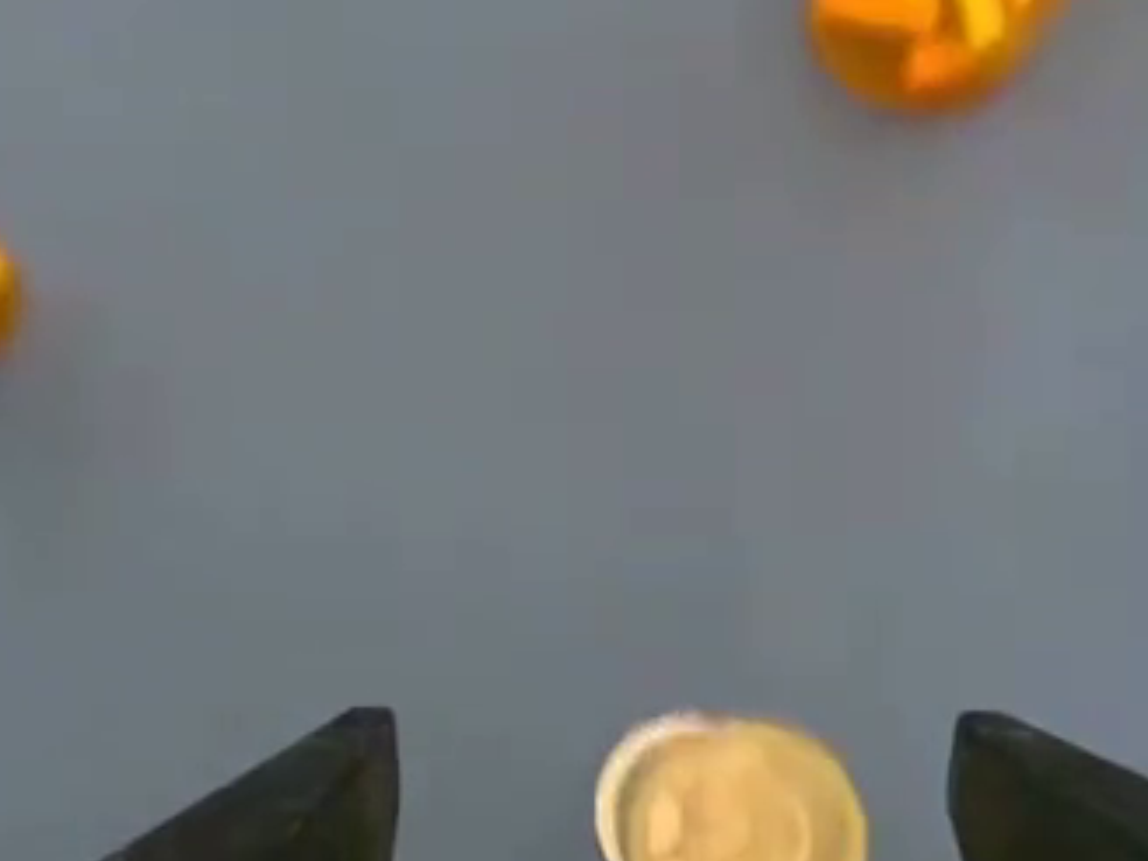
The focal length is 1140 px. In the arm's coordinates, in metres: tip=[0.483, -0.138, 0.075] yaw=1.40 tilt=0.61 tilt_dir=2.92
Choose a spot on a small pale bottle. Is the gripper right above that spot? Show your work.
Small pale bottle: at (733, 834)
Where the gripper would land: (680, 758)
Offset right in the picture ≈ 0.005 m
Offset up in the picture ≈ -0.007 m
Picture right, in the arm's axes = (cos(yaw), sin(yaw)) = (cos(1.40), sin(1.40)) = (0.170, 0.985)
Picture up, in the arm's axes = (-sin(yaw), cos(yaw)) = (-0.985, 0.170)
Move = offset right × picture right + offset up × picture up = 0.005 × (0.170, 0.985) + (-0.007) × (-0.985, 0.170) = (0.008, 0.004) m
Goal = tip + move = (0.483, -0.138) + (0.008, 0.004) = (0.491, -0.134) m
Distance to move = √(0.008² + 0.004²) = 0.009 m
Lined up (within 0.02 m)? 0.009 < 0.02, so yes
